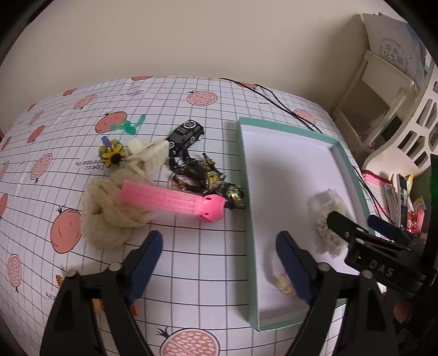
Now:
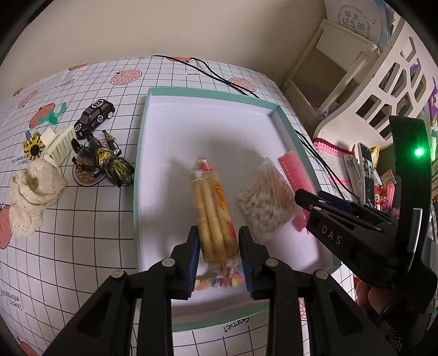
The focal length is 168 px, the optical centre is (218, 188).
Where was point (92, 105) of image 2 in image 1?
[183, 125]
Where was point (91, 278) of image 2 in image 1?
[191, 291]
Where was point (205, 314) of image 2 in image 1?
[289, 315]
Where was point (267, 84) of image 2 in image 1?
[322, 115]
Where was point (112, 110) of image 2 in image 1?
[202, 132]
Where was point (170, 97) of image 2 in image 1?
[255, 127]
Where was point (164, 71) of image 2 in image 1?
[237, 96]
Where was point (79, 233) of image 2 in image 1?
[181, 249]
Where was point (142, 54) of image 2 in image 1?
[209, 75]
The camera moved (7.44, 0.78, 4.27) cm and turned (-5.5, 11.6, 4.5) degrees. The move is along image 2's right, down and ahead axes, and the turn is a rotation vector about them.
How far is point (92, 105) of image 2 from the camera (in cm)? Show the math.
In image 1: (183, 125)
Lens distortion: too large to triangulate
Depth by eye: about 16.6 cm
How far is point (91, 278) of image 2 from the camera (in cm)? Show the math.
In image 1: (191, 291)
Lens distortion: too large to triangulate
Depth by eye: about 11.2 cm
